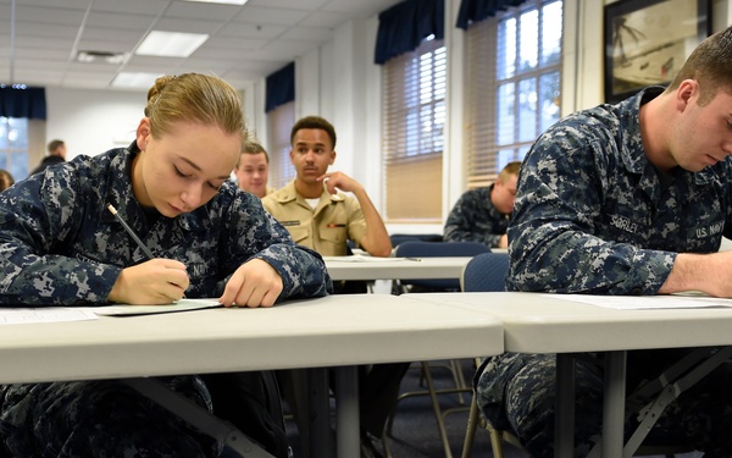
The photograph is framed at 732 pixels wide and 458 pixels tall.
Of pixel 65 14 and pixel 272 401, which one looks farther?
pixel 65 14

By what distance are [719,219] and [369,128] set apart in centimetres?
597

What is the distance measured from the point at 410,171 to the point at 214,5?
2261mm

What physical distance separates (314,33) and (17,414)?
22.6 feet

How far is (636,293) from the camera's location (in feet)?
4.25

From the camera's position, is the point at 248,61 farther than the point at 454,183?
Yes

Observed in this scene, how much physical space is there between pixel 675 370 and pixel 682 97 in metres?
0.56

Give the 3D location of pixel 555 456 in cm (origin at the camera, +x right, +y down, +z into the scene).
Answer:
(29, 35, 114)

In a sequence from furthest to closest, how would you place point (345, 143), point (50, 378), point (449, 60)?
point (345, 143)
point (449, 60)
point (50, 378)

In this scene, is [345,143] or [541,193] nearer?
[541,193]

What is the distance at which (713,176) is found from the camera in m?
1.55

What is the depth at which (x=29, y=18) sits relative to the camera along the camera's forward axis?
6723 mm

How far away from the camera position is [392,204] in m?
7.16

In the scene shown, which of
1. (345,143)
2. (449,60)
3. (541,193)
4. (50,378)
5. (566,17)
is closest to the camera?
(50,378)

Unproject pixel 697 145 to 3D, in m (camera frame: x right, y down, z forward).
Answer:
(0.64, -0.16, 1.43)

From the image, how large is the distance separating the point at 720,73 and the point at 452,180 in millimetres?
4734

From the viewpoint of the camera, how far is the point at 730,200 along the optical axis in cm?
159

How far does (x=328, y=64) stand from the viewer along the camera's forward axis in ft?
26.4

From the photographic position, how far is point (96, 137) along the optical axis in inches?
425

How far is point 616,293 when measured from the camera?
1.29 metres

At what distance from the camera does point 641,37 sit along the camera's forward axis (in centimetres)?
397

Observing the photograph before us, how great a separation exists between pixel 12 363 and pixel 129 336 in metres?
0.11

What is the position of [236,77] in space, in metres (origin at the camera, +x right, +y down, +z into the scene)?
(-1.74, -2.02, 9.93)
